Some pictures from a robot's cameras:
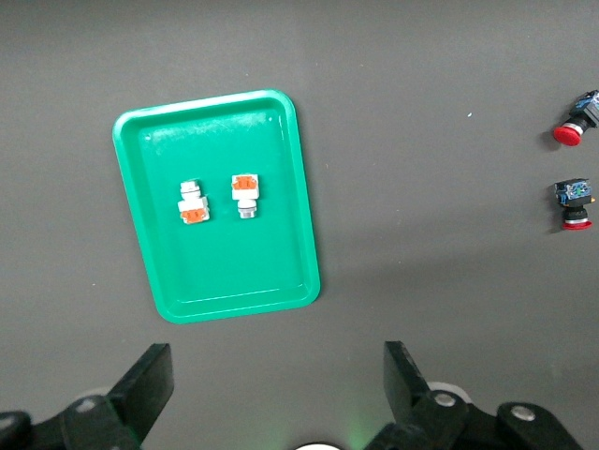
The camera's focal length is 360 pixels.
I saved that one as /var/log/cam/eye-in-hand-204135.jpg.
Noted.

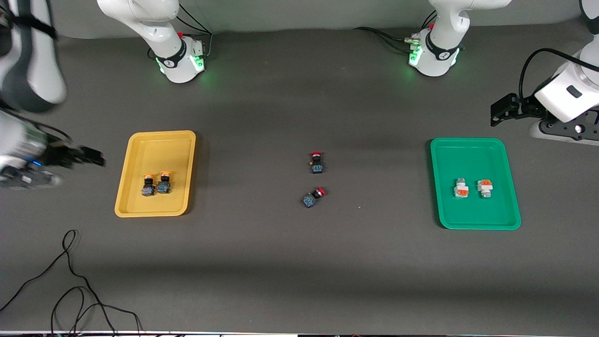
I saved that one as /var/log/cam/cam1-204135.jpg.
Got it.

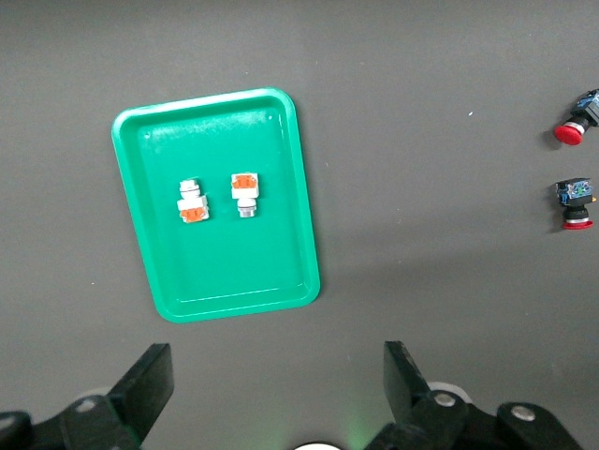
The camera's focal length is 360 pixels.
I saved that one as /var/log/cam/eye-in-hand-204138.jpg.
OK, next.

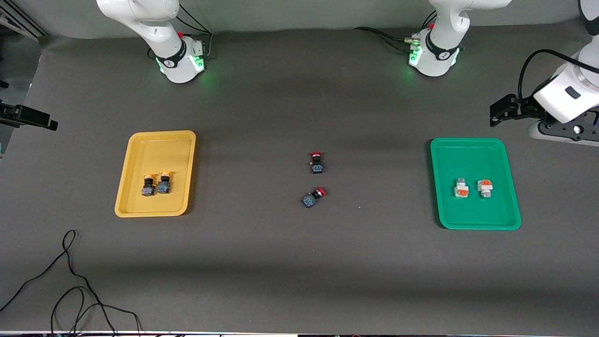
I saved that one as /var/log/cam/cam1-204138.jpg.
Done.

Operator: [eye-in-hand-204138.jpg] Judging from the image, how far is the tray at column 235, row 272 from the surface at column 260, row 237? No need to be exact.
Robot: About 0.07 metres.
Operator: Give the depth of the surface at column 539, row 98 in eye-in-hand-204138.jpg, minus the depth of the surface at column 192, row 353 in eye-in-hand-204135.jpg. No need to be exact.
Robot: -0.09 metres.
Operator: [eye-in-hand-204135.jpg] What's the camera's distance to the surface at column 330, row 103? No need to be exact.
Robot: About 0.54 metres.
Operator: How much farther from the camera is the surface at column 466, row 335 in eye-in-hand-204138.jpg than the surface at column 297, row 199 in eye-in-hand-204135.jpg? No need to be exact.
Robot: 0.09 metres.
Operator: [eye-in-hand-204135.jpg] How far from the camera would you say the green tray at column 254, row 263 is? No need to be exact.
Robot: About 0.59 metres.
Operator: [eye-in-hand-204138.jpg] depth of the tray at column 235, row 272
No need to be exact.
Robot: About 0.59 metres.
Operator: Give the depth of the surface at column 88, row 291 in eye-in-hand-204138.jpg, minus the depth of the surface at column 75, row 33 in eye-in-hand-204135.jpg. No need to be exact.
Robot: 0.09 metres.
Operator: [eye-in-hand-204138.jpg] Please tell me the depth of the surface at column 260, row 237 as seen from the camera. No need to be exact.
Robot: About 0.58 metres.
